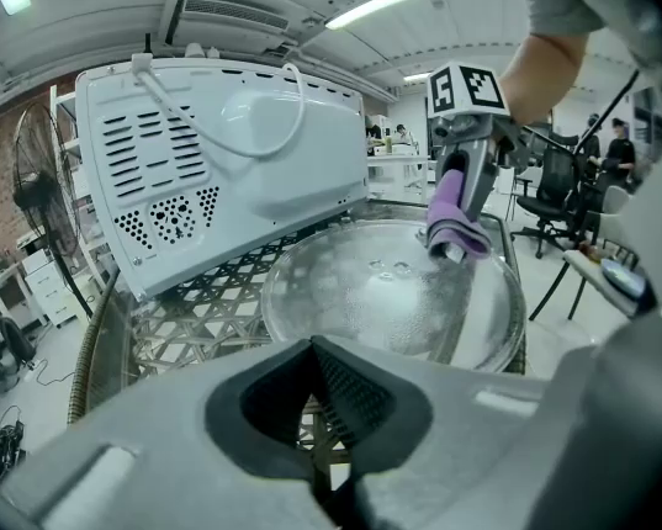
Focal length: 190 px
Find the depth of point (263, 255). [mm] 284mm.
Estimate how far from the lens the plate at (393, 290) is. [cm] 18.6cm.
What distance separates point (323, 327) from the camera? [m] 0.157m.
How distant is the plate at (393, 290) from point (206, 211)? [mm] 217mm.
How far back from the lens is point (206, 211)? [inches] 6.8in.
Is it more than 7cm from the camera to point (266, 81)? Yes.
